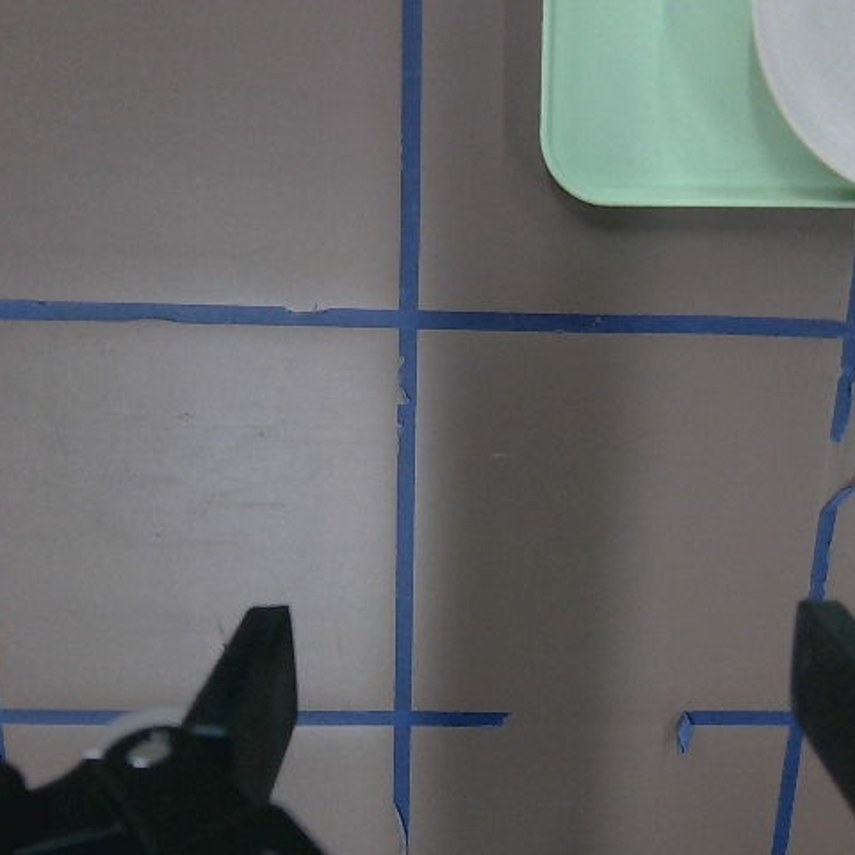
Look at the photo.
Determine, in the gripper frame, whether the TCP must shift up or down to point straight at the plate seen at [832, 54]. up
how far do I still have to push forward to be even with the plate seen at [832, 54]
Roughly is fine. roughly 29 centimetres
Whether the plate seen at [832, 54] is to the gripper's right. yes
